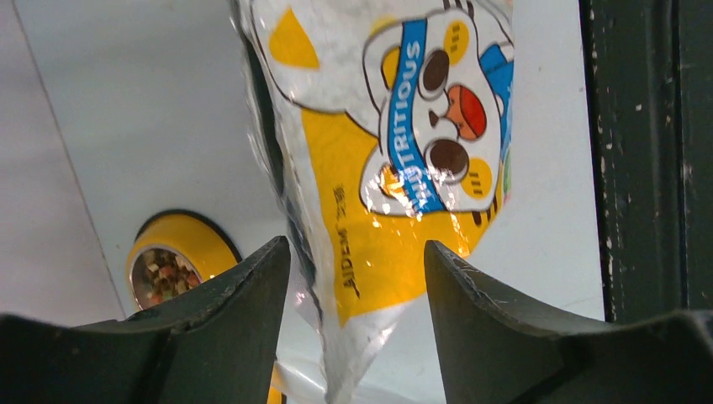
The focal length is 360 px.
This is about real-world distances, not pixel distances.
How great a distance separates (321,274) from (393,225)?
4.4cm

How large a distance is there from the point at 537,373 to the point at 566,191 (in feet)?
1.135

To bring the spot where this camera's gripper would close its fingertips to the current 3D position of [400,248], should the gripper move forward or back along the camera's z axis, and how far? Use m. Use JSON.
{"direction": "forward", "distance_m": 0.036}

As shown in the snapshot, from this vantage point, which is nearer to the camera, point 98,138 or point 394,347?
point 394,347

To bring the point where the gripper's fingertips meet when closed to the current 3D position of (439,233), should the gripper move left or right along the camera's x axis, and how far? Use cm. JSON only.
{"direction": "right", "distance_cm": 4.5}

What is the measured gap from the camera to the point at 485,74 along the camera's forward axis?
0.210 metres

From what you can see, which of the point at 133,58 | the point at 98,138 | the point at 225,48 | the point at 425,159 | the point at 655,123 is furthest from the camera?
the point at 98,138

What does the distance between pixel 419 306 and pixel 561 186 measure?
0.206m

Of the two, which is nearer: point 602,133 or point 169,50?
point 602,133

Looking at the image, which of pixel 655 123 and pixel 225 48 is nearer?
pixel 655 123

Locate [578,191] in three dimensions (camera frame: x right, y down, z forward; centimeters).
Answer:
(21.4, -1.1, 35.1)

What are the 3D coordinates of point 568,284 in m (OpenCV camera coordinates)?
(0.219, 0.085, 0.374)

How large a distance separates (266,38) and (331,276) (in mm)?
106

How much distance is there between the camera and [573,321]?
0.227 feet

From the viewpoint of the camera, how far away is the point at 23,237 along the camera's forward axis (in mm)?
519

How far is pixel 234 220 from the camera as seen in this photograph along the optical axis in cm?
49.1

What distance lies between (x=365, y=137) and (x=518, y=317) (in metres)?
0.119

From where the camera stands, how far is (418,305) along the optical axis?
1.423ft

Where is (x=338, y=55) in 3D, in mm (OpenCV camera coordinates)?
(-9, -62, 153)

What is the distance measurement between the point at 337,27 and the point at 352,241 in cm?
9.6

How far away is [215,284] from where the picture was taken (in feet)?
0.315

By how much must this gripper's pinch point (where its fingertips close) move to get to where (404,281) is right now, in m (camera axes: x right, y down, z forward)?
(0.026, 0.023, 0.037)

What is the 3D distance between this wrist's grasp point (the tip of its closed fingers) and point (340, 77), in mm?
72

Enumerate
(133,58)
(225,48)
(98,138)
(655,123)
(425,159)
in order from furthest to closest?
(98,138), (133,58), (225,48), (655,123), (425,159)

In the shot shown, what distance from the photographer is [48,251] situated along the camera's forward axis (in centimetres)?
54.3

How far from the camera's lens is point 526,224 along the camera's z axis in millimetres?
373

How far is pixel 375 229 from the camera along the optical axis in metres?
0.181
